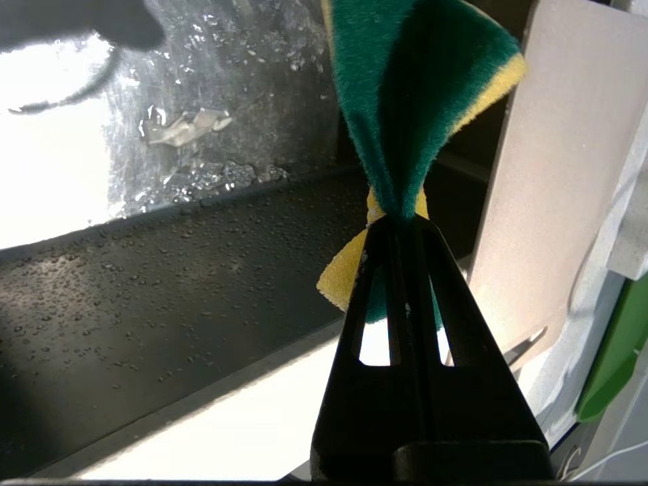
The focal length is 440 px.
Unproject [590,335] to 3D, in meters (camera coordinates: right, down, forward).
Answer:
(0.430, 0.148, 0.666)

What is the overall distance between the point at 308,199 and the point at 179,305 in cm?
17.6

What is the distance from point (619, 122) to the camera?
389 millimetres

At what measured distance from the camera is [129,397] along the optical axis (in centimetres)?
24.5

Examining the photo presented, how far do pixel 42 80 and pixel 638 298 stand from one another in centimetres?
89.1

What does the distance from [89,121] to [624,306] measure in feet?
2.59

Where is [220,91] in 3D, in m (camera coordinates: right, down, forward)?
(-0.088, -0.131, 0.390)

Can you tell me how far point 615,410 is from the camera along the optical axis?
3.386 feet

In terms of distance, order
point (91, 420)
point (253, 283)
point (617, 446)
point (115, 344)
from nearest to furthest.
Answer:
point (91, 420)
point (115, 344)
point (253, 283)
point (617, 446)

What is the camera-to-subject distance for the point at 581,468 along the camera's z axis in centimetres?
108.1

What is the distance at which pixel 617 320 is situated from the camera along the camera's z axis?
2.335ft

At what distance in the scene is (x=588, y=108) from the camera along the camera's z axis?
0.34m

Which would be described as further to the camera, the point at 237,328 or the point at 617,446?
the point at 617,446

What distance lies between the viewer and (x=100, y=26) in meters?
0.33

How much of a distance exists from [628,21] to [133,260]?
434mm

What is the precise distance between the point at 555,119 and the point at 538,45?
69mm

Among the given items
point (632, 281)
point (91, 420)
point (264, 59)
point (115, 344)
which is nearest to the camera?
point (91, 420)

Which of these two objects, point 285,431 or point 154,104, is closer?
point 285,431

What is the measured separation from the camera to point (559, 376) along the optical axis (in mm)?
654

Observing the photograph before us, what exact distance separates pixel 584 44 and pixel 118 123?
0.36 meters

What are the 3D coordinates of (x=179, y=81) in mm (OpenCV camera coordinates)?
(-116, -131, 369)

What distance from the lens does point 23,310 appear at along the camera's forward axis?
30.2 centimetres

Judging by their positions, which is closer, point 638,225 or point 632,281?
point 638,225
